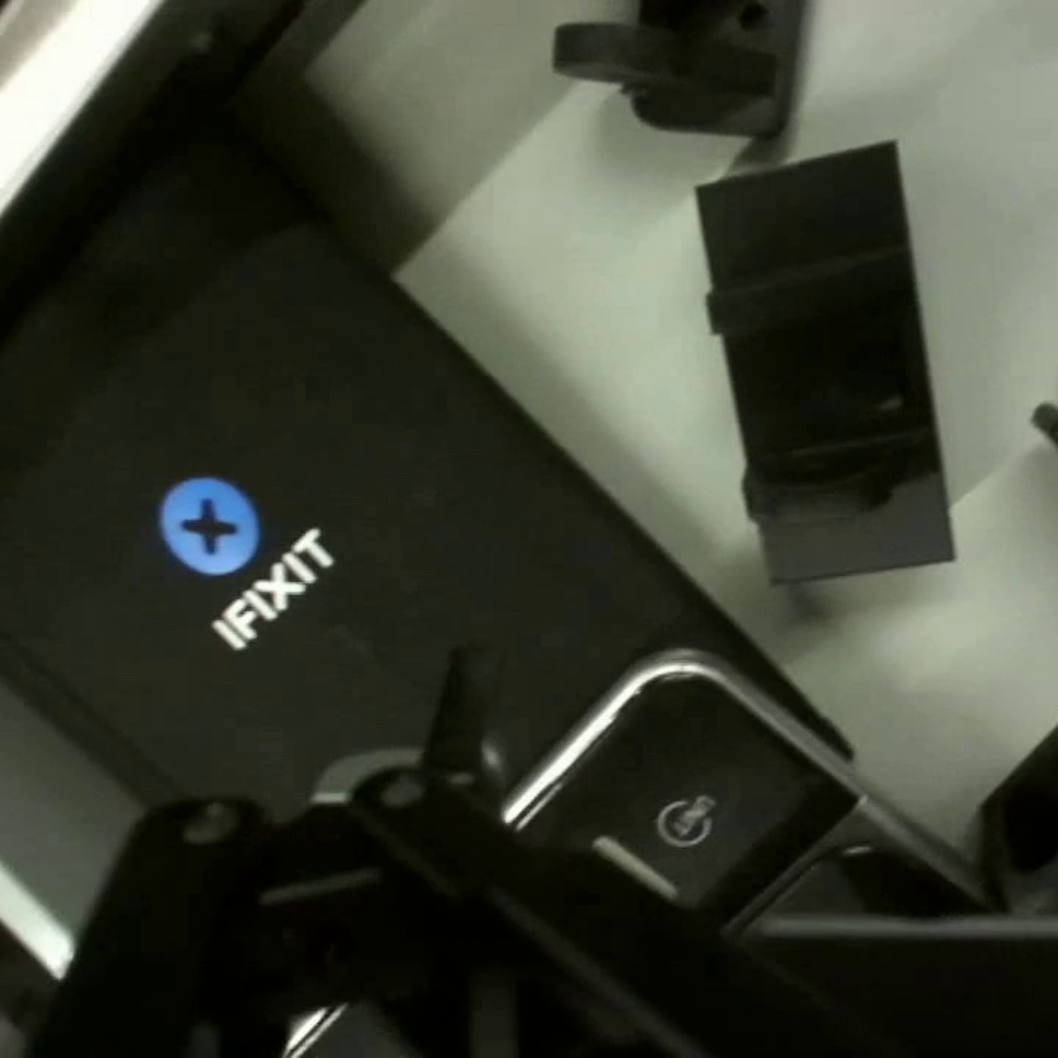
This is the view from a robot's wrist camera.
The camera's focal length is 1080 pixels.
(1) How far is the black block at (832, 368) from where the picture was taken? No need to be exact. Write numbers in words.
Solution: Nineteen centimetres
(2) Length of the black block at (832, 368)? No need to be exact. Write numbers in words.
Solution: Seven centimetres
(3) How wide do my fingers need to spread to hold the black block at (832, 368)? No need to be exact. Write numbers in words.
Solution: Three centimetres
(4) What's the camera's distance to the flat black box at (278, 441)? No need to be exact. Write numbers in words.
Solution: Twenty-two centimetres
